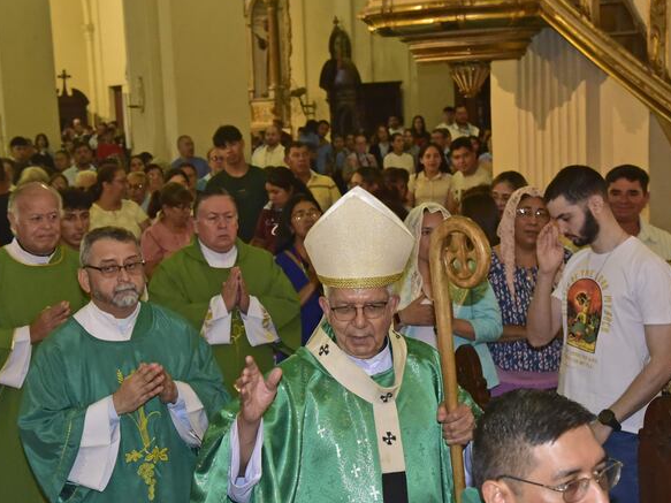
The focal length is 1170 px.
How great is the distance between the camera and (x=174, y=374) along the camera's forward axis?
4412mm

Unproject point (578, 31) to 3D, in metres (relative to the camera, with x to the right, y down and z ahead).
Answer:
(1.42, -1.29, 6.88)

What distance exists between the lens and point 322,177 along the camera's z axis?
10.0 meters

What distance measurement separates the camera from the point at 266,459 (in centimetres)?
327

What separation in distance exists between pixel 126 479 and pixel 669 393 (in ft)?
7.28

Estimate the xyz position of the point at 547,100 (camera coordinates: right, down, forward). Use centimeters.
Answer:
(142, -101, 789)

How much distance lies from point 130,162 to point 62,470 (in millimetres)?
7847

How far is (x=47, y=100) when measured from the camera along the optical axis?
17604 mm

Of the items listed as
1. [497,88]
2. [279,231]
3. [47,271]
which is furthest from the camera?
[497,88]

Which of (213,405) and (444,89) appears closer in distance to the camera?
(213,405)

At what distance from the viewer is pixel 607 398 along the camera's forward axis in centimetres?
435

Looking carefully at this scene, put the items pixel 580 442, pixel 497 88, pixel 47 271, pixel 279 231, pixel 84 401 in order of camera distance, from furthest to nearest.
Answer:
pixel 497 88
pixel 279 231
pixel 47 271
pixel 84 401
pixel 580 442

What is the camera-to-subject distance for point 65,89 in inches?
1200

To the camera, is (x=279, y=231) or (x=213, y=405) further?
(x=279, y=231)

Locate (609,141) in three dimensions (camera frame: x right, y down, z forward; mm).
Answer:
(1772, -715, 7618)

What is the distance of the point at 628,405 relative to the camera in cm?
426

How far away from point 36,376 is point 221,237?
1.73 metres

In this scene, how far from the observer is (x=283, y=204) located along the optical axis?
8.09m

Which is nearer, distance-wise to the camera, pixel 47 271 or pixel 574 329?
pixel 574 329

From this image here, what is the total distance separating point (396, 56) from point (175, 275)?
16.6 metres

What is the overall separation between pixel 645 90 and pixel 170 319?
3.51 m

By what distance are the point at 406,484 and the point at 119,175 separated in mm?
5608

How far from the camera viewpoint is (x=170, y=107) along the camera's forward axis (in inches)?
493
